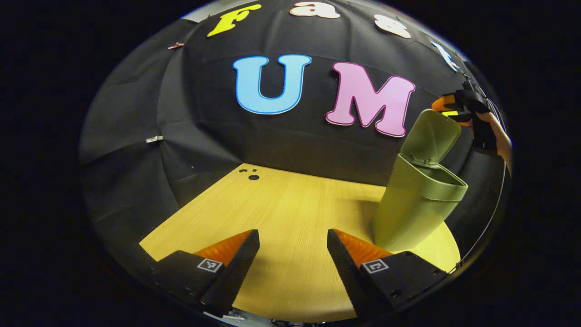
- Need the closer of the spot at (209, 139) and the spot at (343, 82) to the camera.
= spot at (343, 82)
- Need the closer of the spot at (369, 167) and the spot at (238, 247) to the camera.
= spot at (238, 247)
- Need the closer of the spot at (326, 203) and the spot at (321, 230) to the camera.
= spot at (321, 230)
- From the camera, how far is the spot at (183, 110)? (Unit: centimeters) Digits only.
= 58.5
